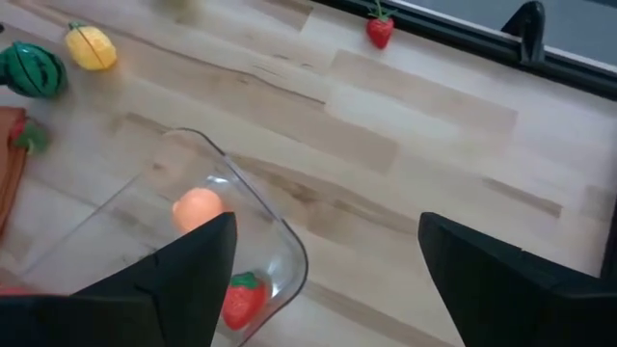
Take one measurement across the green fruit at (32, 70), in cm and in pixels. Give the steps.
Real span ~ 5.9 cm
Edges: (28, 95), (37, 45)
Apparent span = sqrt((37 - 28)**2 + (95 - 45)**2) = 51 px
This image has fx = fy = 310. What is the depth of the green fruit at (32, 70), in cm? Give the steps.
Distance from the camera = focal length * real span / apparent span = 310 * 5.9 / 51 = 35.9 cm
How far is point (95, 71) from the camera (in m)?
0.40
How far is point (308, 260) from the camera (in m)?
0.33
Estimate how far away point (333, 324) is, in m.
0.31
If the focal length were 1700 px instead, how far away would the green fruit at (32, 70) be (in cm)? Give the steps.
Distance from the camera = focal length * real span / apparent span = 1700 * 5.9 / 51 = 196.7 cm
